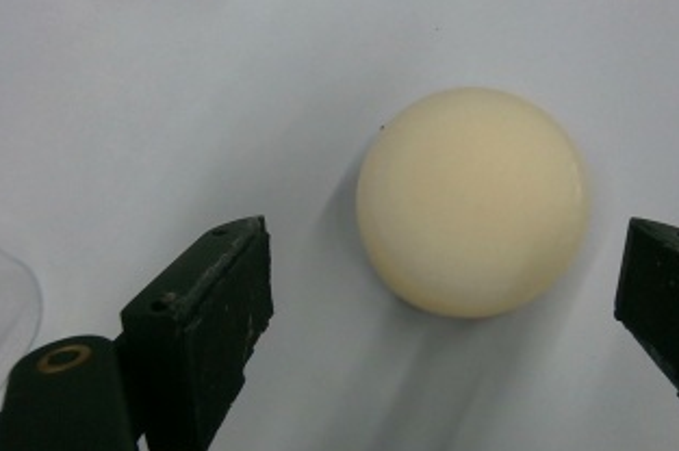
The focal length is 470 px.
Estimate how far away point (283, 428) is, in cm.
14.9
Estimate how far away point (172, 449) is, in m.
0.069
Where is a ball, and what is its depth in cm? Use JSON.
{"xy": [471, 196], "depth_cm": 13.2}
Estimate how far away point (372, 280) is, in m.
0.160
